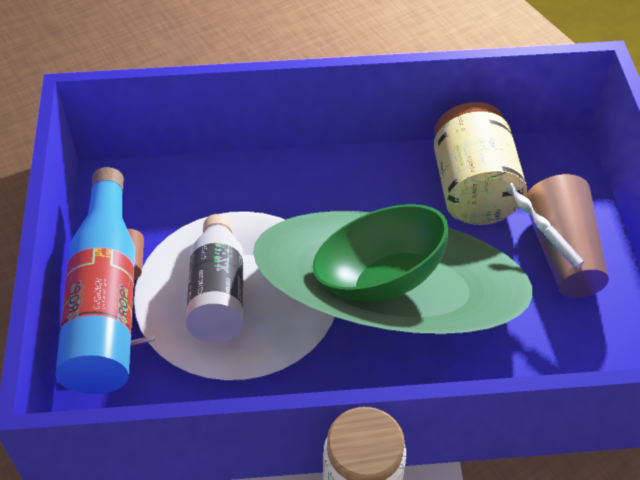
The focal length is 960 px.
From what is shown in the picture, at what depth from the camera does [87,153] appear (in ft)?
3.458

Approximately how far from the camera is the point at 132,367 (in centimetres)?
89.9

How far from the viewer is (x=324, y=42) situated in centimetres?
119.0

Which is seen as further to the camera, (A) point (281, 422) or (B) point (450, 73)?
(B) point (450, 73)

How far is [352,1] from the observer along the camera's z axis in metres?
1.239

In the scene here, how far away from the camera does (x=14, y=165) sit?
3.487ft

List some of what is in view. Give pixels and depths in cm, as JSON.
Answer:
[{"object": "bowl", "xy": [382, 253], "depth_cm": 89.5}]

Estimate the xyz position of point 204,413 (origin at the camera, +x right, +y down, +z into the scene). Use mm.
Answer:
(-89, 133, 739)

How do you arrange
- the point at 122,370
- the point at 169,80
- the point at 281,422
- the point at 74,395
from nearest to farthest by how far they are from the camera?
the point at 281,422
the point at 122,370
the point at 74,395
the point at 169,80

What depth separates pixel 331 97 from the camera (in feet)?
3.341

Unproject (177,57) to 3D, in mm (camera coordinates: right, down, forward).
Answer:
(-174, -223, 1173)

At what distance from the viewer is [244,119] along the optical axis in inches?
40.68

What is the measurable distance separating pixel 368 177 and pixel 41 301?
37.7 centimetres

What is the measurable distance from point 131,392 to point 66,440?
0.134 meters

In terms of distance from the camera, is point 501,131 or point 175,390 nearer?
point 175,390

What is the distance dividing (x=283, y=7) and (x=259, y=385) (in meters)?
0.552

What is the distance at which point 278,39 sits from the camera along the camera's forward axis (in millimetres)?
1193

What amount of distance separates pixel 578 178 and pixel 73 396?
1.743 ft
